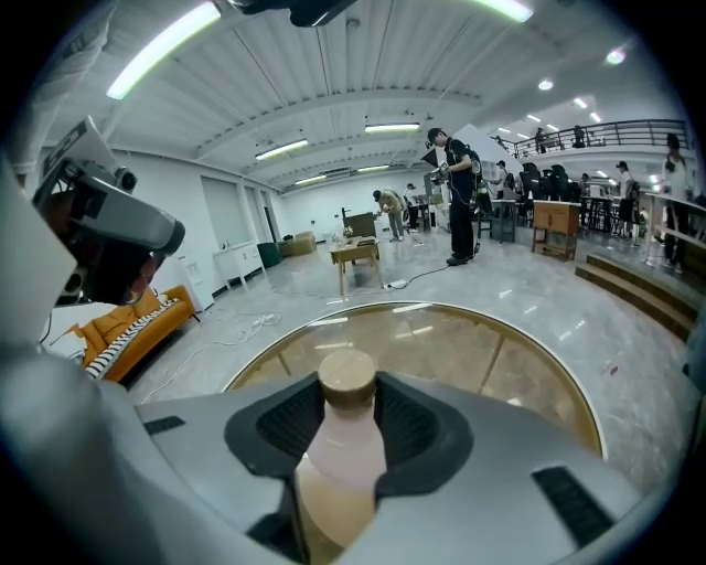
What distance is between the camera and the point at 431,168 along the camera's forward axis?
4.695m

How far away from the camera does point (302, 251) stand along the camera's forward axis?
16.289 ft

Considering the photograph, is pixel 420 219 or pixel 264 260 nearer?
pixel 264 260

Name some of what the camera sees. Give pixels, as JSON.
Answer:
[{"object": "container", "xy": [344, 452]}, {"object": "table", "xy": [573, 386]}]

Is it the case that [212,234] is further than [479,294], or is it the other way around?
[212,234]

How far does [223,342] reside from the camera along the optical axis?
1.169 metres

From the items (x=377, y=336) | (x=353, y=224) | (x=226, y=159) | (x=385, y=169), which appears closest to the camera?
(x=377, y=336)

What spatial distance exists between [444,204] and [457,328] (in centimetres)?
464.9

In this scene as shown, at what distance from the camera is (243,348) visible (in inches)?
42.28

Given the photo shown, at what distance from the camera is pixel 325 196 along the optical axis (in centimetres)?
493.2

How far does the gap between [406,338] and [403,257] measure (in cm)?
221.9

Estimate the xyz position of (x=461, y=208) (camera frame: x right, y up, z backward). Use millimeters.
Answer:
(1257, 932, -1620)

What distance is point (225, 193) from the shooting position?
3197mm

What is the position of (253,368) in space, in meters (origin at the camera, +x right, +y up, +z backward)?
(-0.213, -0.170, -0.306)

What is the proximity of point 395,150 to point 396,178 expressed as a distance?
88.3 centimetres

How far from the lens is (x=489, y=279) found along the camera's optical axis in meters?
1.305

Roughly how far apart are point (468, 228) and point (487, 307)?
1.214 meters

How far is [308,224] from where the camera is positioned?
512.7cm
